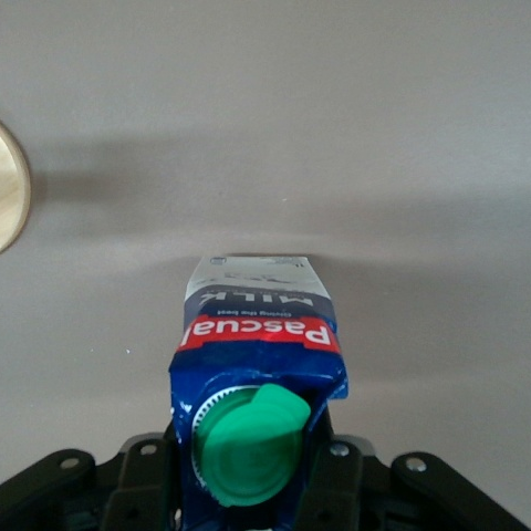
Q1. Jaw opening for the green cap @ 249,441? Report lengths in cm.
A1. 3.1 cm.

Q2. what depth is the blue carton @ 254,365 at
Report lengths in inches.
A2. 4.7 in.

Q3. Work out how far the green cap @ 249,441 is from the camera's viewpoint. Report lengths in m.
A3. 0.118 m.

